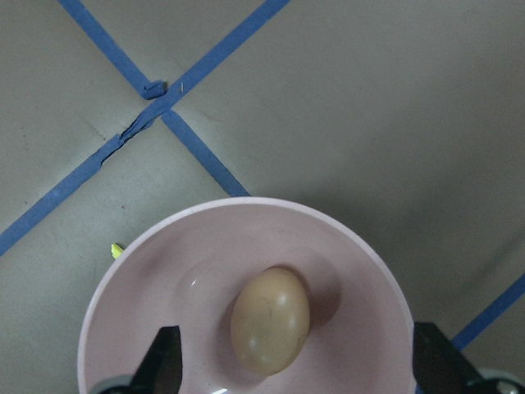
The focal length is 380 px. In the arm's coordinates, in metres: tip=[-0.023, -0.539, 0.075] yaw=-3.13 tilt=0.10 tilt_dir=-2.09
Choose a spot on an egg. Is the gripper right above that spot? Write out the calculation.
Egg: at (271, 316)
Where the gripper would land: (285, 306)
Error right in the image ≈ -0.007 m
Error up in the image ≈ -0.004 m
Image right, in the arm's axes = (cos(yaw), sin(yaw)) = (cos(-3.13), sin(-3.13)) = (-1.000, -0.012)
Image up, in the arm's axes = (-sin(yaw), cos(yaw)) = (0.012, -1.000)
Move = error right × image right + error up × image up = -0.007 × (-1.000, -0.012) + (-0.004) × (0.012, -1.000) = (0.007, 0.004) m
Goal = tip + move = (-0.023, -0.539) + (0.007, 0.004) = (-0.016, -0.535) m
Length of the move = √(0.007² + 0.004²) = 0.008 m
Lined up (within 0.02 m)? 0.008 < 0.02, so yes
